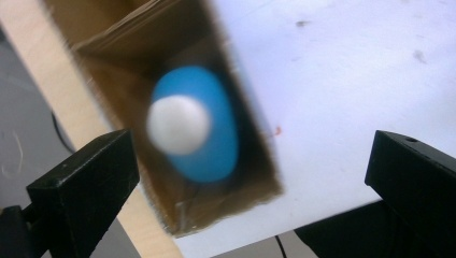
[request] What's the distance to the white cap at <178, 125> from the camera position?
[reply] 12.2 centimeters
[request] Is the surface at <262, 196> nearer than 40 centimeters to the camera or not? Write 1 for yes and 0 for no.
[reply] 1
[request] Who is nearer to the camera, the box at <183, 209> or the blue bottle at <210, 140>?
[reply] The blue bottle
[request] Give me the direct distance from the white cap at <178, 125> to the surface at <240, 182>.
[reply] 9.7 centimeters
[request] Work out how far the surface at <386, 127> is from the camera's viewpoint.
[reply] 29.6 centimeters
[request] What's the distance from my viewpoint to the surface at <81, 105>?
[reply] 34.8 centimeters
